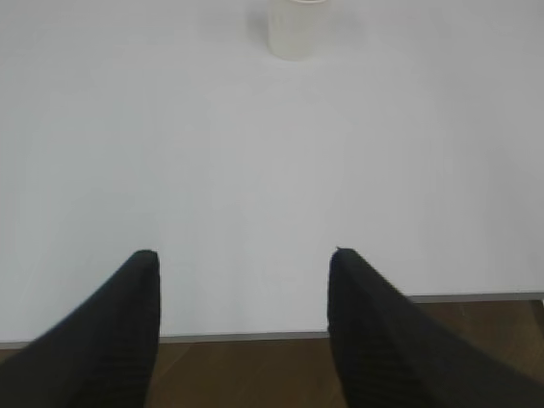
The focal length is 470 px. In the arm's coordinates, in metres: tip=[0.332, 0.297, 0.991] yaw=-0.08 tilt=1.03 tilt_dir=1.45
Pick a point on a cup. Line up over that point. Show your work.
Cup: pixel (301, 5)
Spot straight below the gripper: below the picture
Error right in the picture ≈ 0.067 m
Error up in the picture ≈ 0.348 m
Picture right, in the arm's axes = (cos(yaw), sin(yaw)) = (cos(-0.08), sin(-0.08)) = (0.997, -0.080)
Picture up, in the arm's axes = (-sin(yaw), cos(yaw)) = (0.080, 0.997)
Move = error right · picture right + error up · picture up = 0.067 · (0.997, -0.080) + 0.348 · (0.080, 0.997) = (0.095, 0.342) m
Goal = tip + move = (0.332, 0.297) + (0.095, 0.342) = (0.427, 0.639) m
Length of the move = √(0.095² + 0.342²) = 0.355 m
Lined up to begin with (within 0.02 m)? 0.355 ≥ 0.02, so no
